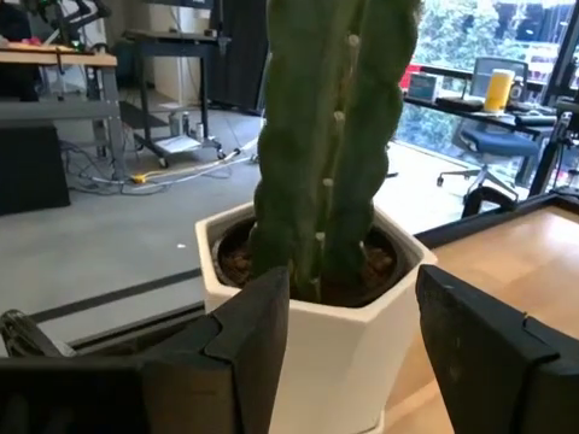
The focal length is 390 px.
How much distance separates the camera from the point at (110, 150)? 106.2in
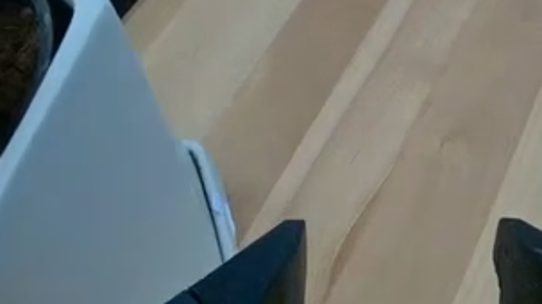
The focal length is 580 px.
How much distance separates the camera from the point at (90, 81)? 5.6in
